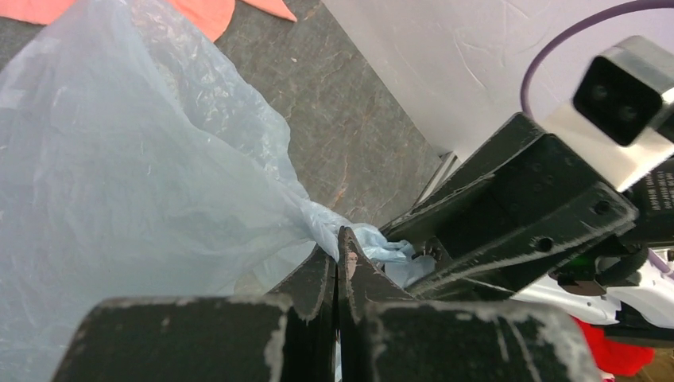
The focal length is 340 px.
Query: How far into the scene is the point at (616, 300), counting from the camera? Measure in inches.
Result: 17.5 inches
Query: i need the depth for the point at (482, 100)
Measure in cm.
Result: 62.7 centimeters
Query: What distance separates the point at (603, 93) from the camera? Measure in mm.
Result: 182 millimeters
